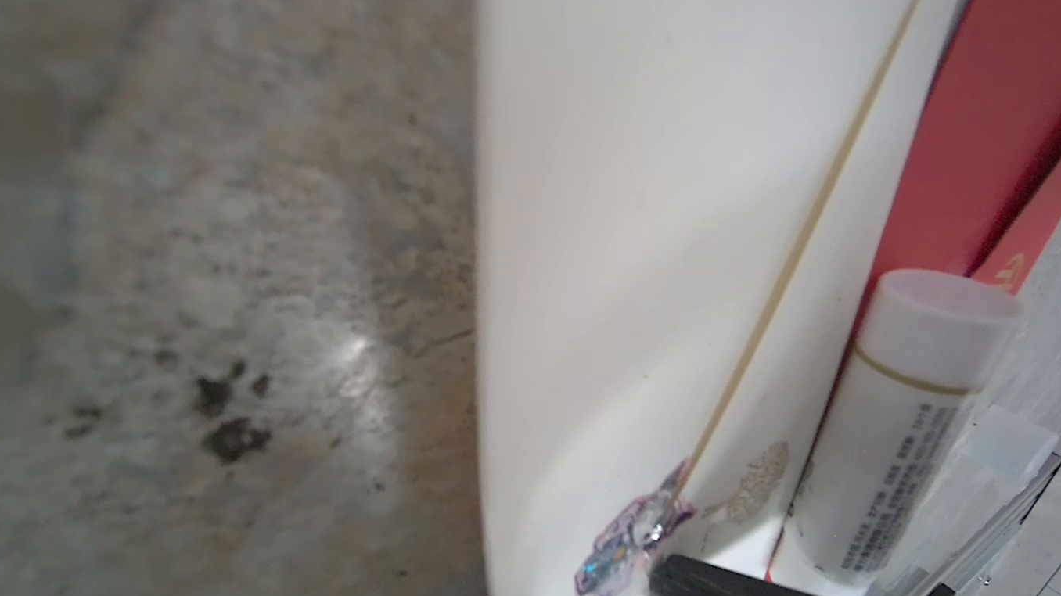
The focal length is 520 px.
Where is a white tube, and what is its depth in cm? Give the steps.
Location: (903, 433)
Edges: (835, 584), (961, 276)
Span in the image = √((961 − 835)² + (584 − 276)²) = 333 px
Actual span ≈ 8.0 cm
Distance from the camera = focal length × actual span / span in the image = 520 × 8.0 / 333 = 12.5 cm
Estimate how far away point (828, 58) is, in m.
0.078
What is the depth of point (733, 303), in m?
0.092
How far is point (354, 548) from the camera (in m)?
0.074
